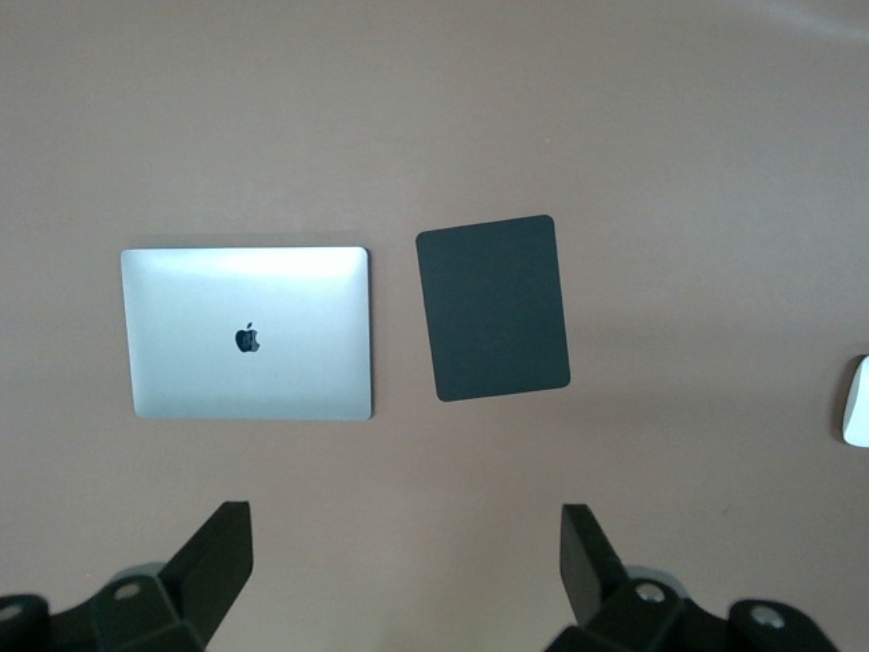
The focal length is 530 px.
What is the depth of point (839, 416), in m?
0.636
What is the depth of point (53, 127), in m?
0.629
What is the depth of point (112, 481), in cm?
68.6
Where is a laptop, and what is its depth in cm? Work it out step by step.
Pixel: (242, 333)
Opposite edges: (128, 333), (368, 333)
Apparent size = 368 - 128 = 240 px
Physical size ≈ 30.3 cm
Distance from the camera = focal length × physical size / apparent size = 530 × 30.3 / 240 = 66.9 cm
